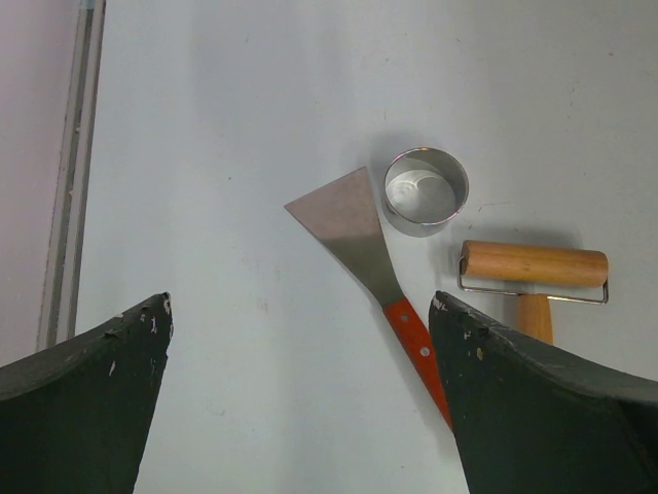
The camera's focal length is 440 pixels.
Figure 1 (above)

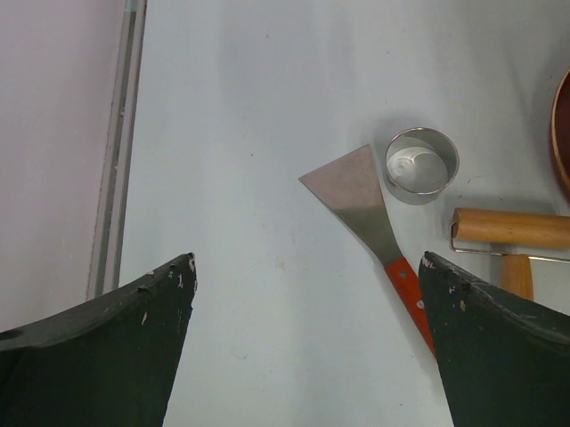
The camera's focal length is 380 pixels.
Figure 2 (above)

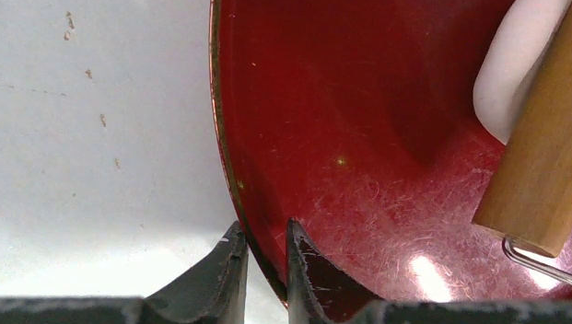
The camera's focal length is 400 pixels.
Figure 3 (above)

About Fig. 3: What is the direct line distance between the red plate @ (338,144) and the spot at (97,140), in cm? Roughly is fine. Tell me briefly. approx 9cm
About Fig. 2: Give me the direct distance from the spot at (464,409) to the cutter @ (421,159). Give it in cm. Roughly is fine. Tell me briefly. About 32cm apart.
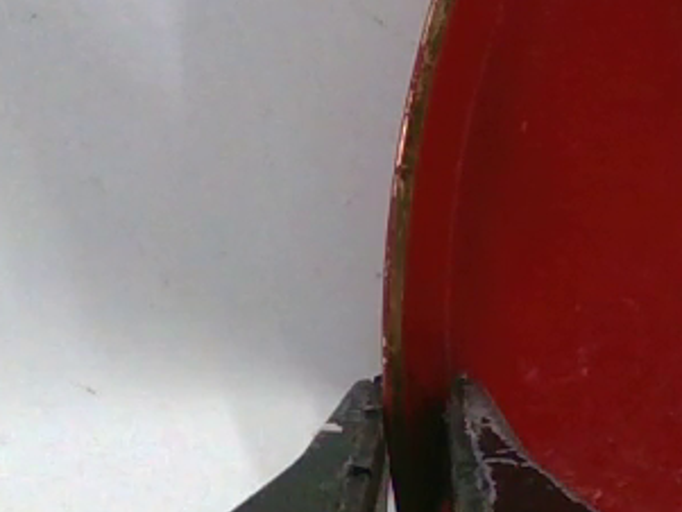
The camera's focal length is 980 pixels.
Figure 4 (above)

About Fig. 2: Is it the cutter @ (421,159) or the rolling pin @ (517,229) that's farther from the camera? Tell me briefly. the cutter
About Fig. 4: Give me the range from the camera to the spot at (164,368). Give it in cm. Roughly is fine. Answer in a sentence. I'd estimate 15cm.
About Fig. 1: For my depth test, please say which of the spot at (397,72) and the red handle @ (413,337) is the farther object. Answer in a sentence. The more distant is the spot at (397,72).
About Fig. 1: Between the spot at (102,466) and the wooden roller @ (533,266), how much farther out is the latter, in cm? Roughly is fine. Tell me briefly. Close to 26cm.
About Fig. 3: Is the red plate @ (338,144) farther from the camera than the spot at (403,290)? No.
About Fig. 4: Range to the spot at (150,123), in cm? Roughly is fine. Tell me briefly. About 15cm from the camera.
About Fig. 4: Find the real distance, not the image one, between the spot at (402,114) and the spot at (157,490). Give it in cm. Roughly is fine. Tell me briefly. About 7cm apart.
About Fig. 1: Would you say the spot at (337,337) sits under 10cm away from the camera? No.
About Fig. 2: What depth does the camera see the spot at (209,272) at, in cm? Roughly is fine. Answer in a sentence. That's 39cm.
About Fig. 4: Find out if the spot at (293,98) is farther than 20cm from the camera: No.
